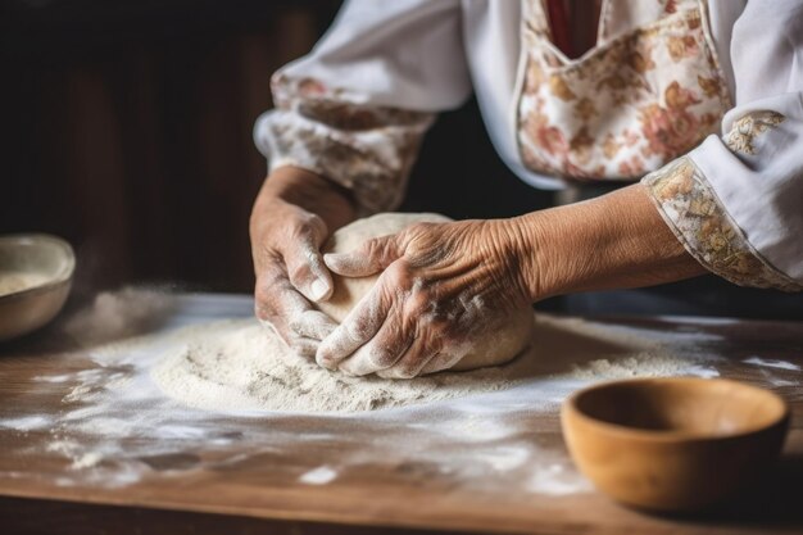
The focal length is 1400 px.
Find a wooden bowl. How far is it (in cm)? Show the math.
Position in the image: (674, 439)
Opposite edges: (566, 441), (784, 436)
Apparent size = sqrt((784 - 566)^2 + (441 - 436)^2) = 218 px
Physical size ≈ 13.9 cm
Distance = focal length * physical size / apparent size = 1400 * 13.9 / 218 = 89.3 cm
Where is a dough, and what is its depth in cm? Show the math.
Position in the image: (361, 288)
Opposite edges: (330, 239), (520, 352)
Apparent size = sqrt((520 - 330)^2 + (352 - 239)^2) = 221 px
Physical size ≈ 18.8 cm
Distance = focal length * physical size / apparent size = 1400 * 18.8 / 221 = 119.1 cm
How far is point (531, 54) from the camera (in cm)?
133.0
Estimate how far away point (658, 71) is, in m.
1.267
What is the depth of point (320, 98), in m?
1.406
